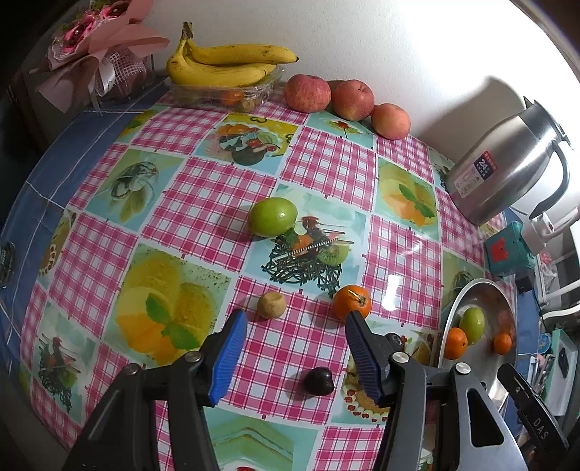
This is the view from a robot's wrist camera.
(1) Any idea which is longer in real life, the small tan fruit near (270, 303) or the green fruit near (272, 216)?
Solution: The green fruit.
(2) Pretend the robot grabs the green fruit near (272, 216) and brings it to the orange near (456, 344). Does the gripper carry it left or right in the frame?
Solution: Right.
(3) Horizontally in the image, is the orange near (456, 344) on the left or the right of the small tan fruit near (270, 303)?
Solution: Right.
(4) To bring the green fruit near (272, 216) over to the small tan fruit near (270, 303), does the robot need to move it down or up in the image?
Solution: Down.
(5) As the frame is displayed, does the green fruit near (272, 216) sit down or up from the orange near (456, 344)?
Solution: Up.
